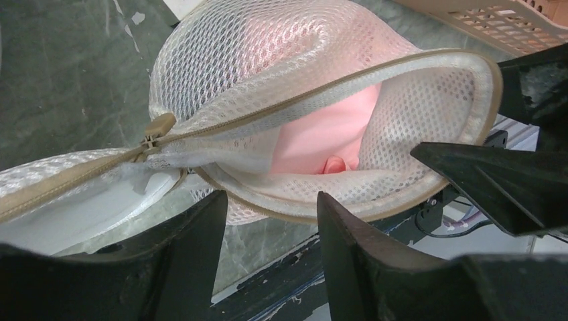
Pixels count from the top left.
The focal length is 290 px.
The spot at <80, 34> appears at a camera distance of 18 cm.
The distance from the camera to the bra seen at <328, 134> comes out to 20 cm.
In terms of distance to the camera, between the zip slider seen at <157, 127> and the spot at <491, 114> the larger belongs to the spot at <491, 114>.
